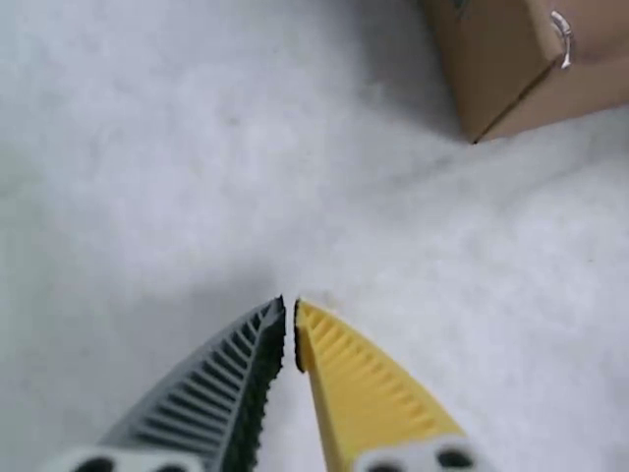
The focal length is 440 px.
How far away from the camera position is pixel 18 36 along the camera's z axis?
17.9 centimetres

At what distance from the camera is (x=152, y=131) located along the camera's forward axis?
6.72 inches

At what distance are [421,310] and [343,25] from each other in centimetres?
11.6

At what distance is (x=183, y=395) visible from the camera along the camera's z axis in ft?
0.307

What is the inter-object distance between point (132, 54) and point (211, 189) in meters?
0.066

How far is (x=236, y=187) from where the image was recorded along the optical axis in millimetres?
166

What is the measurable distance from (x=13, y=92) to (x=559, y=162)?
21.3 centimetres

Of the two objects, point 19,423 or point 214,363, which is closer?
point 214,363

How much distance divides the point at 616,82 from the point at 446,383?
0.110 m

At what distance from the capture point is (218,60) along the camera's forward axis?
177mm

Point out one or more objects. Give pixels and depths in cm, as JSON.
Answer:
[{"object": "box", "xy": [501, 69], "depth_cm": 13.1}]

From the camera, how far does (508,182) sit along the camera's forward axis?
0.167m

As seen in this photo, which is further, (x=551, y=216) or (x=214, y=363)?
(x=551, y=216)

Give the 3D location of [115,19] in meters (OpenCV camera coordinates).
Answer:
(-0.082, -0.088, 0.181)

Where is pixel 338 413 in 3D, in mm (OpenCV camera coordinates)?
(5, 37, 93)

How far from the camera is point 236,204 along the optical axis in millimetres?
165

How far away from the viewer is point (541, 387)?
0.504 ft
